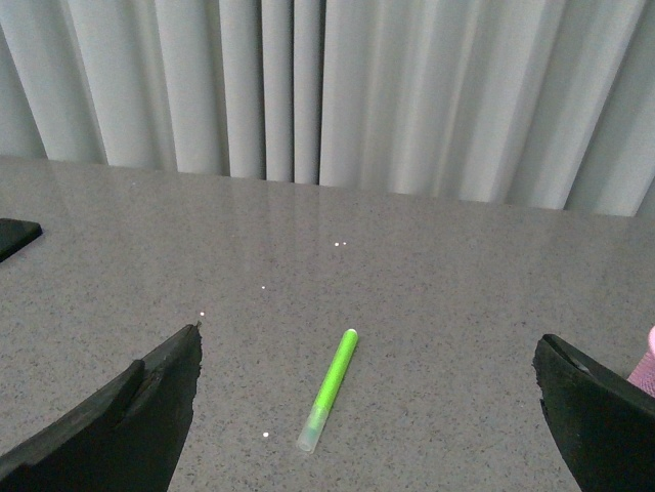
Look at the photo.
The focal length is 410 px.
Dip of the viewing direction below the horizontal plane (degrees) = 32
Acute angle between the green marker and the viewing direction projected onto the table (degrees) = 19
